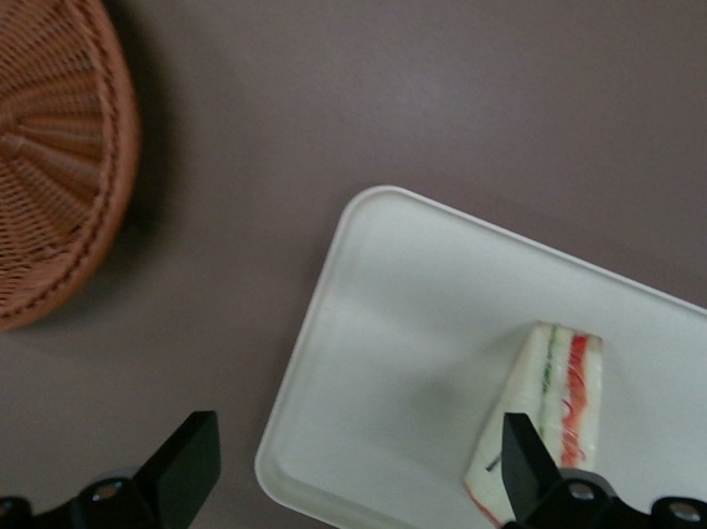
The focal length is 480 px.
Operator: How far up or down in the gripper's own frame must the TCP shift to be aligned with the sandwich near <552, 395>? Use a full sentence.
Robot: The TCP, moving up or down in the gripper frame to center on the sandwich near <552, 395>, needs to go 5.6cm down.
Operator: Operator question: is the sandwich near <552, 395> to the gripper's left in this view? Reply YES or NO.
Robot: NO.
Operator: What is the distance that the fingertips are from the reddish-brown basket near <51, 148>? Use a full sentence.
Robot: Measured at the fingertips, my distance to the reddish-brown basket near <51, 148> is 32.4cm.
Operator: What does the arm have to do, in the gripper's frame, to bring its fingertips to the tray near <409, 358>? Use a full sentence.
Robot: The TCP reaches the tray near <409, 358> after a tool-frame translation of 2.0cm to the right, 4.9cm down and 18.9cm forward.
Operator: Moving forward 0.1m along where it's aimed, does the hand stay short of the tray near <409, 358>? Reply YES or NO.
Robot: YES.
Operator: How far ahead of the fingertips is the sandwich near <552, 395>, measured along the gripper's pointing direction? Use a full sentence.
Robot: The forward offset of the sandwich near <552, 395> from the gripper's fingertips along the tool axis is 14.0cm.
